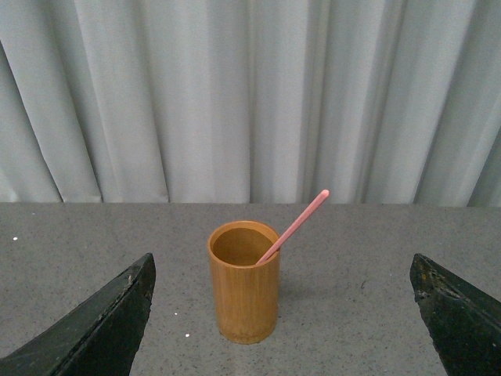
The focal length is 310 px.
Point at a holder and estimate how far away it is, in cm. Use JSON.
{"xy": [245, 301], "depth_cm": 34.0}
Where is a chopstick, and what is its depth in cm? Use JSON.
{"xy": [294, 227], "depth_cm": 30.3}
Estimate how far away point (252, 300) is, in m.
0.34
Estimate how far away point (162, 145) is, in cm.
61.6
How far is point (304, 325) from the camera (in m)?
0.40
